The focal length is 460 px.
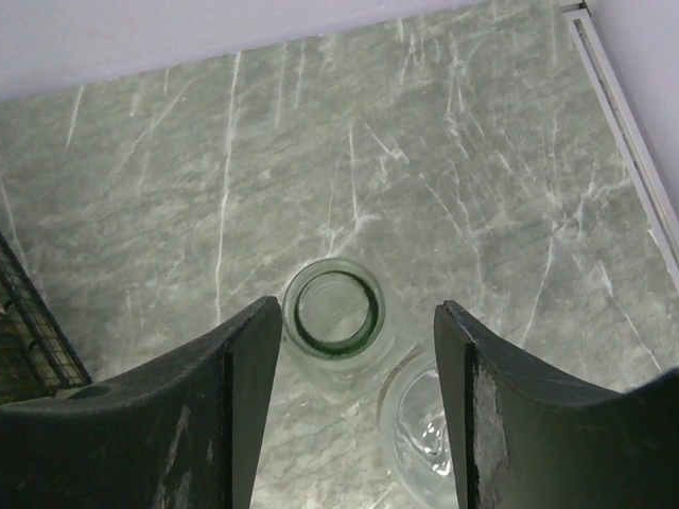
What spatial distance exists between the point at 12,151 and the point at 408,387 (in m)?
0.41

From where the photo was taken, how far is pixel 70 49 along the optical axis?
41.7 cm

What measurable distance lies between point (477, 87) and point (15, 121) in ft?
1.43

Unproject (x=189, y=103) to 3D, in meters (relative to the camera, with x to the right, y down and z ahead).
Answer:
(-0.140, -0.142, 0.443)

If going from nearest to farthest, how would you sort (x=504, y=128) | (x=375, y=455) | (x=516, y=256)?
1. (x=375, y=455)
2. (x=516, y=256)
3. (x=504, y=128)

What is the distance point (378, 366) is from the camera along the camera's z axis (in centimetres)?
37.8

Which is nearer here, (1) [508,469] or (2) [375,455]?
(1) [508,469]

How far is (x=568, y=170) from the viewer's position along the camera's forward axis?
0.41 metres

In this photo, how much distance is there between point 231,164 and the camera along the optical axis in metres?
0.43

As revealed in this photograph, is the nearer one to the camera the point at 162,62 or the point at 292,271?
the point at 292,271

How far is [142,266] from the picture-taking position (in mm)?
409

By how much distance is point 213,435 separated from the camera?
0.09 meters

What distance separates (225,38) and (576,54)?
34.2cm

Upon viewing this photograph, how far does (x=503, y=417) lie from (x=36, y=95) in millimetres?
525

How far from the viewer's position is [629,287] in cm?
38.1

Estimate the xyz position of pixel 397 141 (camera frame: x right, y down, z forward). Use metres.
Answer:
(0.054, -0.105, 0.424)

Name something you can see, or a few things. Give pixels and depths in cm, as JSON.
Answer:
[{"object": "metal rail", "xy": [650, 180], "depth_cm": 40.6}]

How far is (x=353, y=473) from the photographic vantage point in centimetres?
36.0
